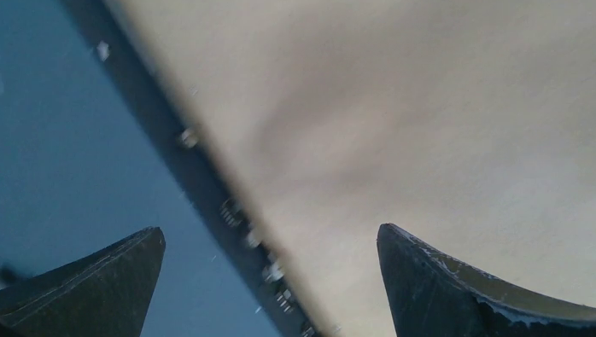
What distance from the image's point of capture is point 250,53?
7.99 inches

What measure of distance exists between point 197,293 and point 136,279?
0.298 ft

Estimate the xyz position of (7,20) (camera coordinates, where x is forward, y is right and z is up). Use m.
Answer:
(0.177, -0.144, 0.074)

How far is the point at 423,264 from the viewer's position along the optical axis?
10.1 cm

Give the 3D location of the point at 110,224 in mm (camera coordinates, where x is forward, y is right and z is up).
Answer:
(201, -105, -31)

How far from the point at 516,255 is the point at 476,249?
0.021m

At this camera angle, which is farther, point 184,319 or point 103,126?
point 184,319

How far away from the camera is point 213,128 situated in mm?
219

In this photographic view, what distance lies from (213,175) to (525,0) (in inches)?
7.21

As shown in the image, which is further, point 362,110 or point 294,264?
point 294,264

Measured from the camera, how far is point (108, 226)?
20.1 centimetres

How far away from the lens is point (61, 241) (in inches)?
8.30

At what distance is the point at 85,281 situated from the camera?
88 mm

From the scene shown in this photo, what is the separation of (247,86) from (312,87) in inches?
1.47

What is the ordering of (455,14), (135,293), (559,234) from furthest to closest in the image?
1. (559,234)
2. (455,14)
3. (135,293)

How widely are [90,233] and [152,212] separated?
0.045 metres

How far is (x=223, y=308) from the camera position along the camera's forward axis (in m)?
0.202

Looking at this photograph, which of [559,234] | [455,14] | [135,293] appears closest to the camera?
[135,293]

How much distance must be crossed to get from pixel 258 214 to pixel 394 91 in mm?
109

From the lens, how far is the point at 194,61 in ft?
0.690

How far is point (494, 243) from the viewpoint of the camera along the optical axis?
208 mm

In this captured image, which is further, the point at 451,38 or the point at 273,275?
the point at 273,275

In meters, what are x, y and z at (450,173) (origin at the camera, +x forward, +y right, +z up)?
(0.201, 0.083, -0.003)
